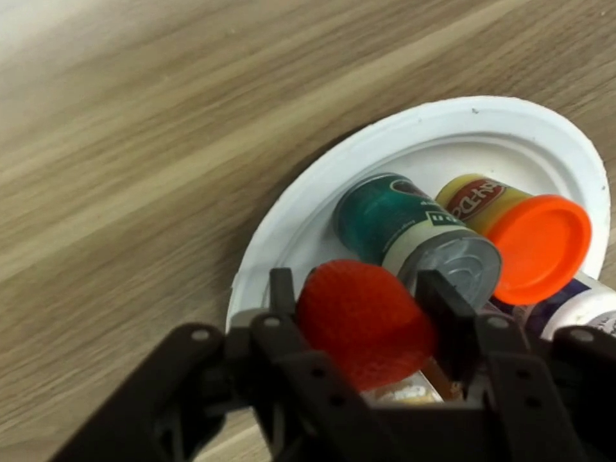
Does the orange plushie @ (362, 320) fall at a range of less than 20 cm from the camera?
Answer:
yes
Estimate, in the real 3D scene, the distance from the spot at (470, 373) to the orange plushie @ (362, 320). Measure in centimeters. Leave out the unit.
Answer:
3.2
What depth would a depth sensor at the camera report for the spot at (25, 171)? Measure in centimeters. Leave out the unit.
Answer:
18.1
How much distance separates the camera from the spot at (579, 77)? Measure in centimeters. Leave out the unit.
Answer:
24.7
